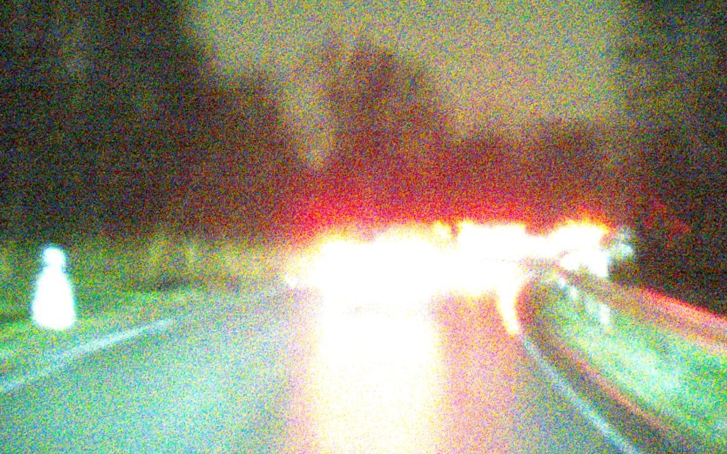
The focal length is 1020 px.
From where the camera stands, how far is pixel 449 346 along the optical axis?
1224cm

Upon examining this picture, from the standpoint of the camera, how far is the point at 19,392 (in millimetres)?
8815

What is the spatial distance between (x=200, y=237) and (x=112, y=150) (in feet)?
25.3

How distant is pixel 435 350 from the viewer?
12102mm

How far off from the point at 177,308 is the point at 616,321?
7437mm

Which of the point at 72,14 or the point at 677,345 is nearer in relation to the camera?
the point at 677,345

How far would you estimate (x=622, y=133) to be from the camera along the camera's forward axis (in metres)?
38.3

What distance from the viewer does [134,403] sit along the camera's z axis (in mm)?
8374

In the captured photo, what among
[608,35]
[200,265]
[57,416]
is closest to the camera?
[57,416]

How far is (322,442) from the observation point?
694 cm

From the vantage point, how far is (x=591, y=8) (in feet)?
51.6

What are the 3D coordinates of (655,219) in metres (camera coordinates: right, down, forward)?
(7.72, -0.19, 27.46)

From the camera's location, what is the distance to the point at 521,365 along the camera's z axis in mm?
11086

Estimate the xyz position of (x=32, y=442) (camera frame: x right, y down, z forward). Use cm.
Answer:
(-223, 138, 682)

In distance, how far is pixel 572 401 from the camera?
891cm

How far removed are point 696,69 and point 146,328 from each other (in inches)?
1022

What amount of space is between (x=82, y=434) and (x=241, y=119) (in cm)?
2794

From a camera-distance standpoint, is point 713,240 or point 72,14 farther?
point 713,240

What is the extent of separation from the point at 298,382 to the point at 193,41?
14998 mm

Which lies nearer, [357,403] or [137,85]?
[357,403]

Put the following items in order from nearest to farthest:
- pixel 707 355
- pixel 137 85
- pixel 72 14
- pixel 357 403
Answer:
pixel 357 403 < pixel 707 355 < pixel 72 14 < pixel 137 85

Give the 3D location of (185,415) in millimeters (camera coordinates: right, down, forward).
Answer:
(-1377, 1385, 7859)

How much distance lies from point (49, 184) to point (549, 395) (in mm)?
20539
